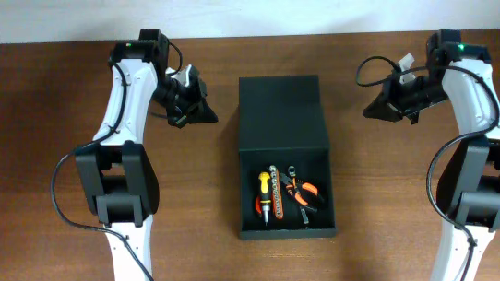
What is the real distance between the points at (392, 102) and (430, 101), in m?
0.069
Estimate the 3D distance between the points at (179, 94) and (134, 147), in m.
0.263
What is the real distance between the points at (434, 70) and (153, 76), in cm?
48.0
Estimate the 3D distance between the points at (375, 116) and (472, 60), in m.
0.249
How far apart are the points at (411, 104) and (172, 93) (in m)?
0.464
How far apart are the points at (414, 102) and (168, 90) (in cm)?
47.6
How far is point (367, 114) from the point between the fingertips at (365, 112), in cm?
1.7
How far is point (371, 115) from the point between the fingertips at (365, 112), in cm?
2.4
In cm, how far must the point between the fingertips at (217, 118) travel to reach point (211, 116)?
3.3
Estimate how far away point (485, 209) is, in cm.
58.4
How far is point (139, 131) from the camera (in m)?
0.637
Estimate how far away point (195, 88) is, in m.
0.849
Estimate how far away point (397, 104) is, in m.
0.827
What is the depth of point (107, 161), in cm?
62.8
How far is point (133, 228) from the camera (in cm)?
63.2
